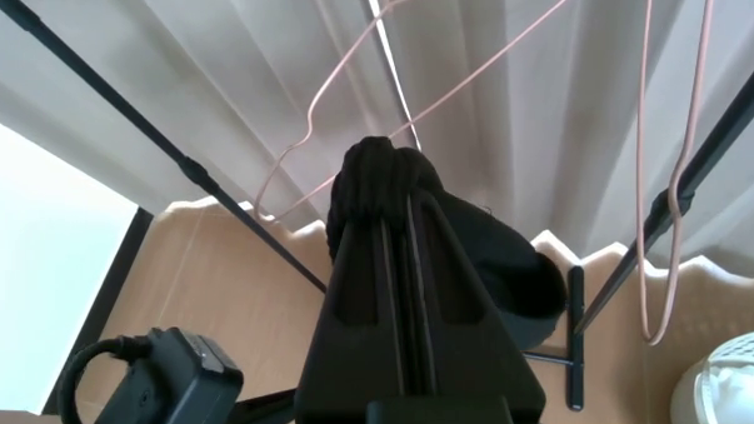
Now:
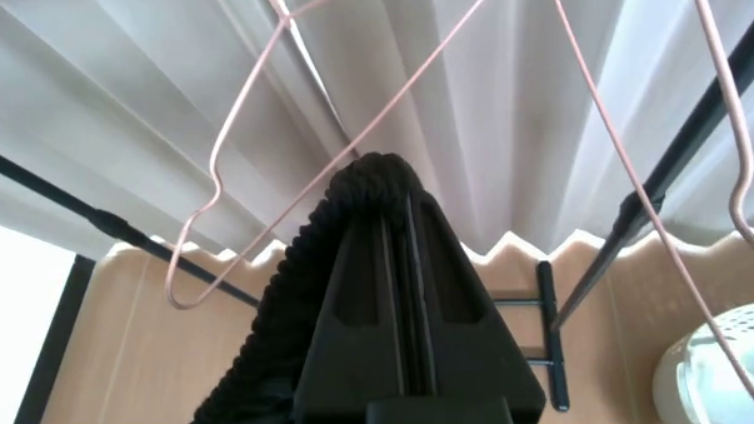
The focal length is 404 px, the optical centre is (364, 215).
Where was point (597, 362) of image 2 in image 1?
[617, 369]
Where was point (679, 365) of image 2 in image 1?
[697, 381]
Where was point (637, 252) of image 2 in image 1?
[675, 272]
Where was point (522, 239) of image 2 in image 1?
[558, 240]
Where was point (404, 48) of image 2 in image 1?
[471, 44]
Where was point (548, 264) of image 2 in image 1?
[580, 269]
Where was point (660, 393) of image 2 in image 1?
[678, 406]
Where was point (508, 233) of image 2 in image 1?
[545, 232]
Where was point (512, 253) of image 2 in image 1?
[547, 253]
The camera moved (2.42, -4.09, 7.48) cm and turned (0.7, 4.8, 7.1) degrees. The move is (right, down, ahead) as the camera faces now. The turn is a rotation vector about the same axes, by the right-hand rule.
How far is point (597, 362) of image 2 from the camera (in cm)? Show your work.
Same point in image 1: (617, 369)
Lens distortion: small
Without the rotation = (617, 369) rotated by (-0.7, -4.8, -7.1) degrees = (589, 338)
Shift in y = 338 − 362 = -24 px
Pixels from centre = 338 − 215 = 123 px
Depth = (focal length × move down − pixels from centre × move ahead) ÷ shift = (404 × (-4.09) − 123 × 7.48) ÷ (-24) = (-1652.36 − 920.04) ÷ (-24) = -2572.4 ÷ (-24) = 107.2 cm
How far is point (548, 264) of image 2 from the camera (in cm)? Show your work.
Same point in image 1: (580, 269)
Lens distortion: small
Without the rotation = (580, 269) rotated by (-0.7, -4.8, -7.1) degrees = (544, 248)
Shift in y = 248 − 264 = -16 px
Pixels from centre = 248 − 215 = 33 px
Depth = (focal length × move down − pixels from centre × move ahead) ÷ shift = (404 × (-4.09) − 33 × 7.48) ÷ (-16) = (-1652.36 − 246.84) ÷ (-16) = -1899.2 ÷ (-16) = 118.7 cm
